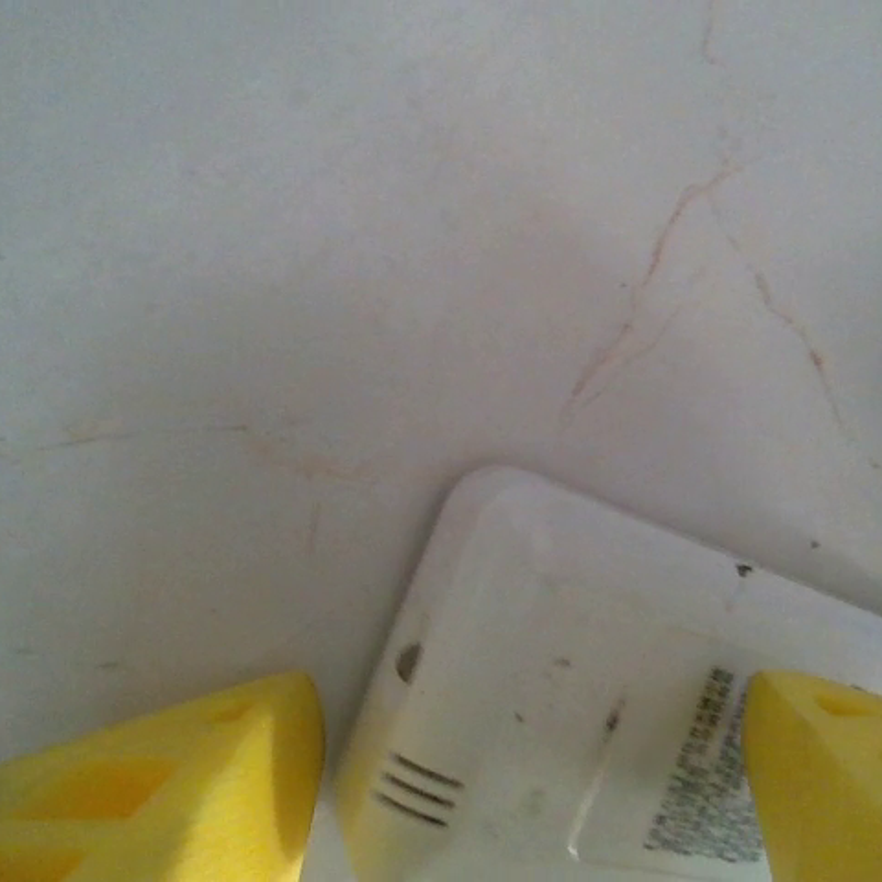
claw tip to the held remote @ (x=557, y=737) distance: 1 centimetre
